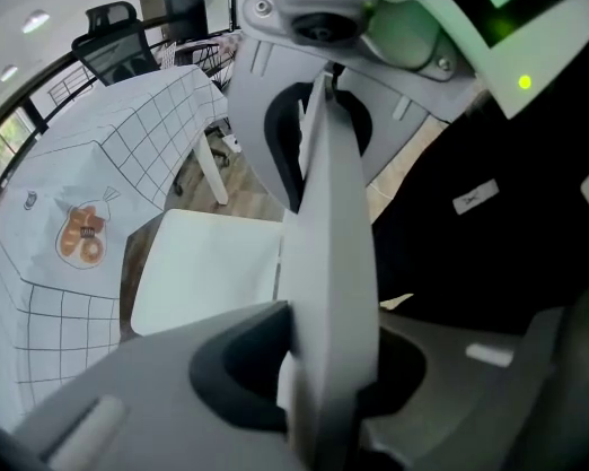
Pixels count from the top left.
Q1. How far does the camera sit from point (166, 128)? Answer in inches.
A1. 14.0 inches

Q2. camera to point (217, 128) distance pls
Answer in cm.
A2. 118.1 centimetres

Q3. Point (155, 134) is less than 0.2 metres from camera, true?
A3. no

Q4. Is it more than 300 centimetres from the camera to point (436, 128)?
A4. no

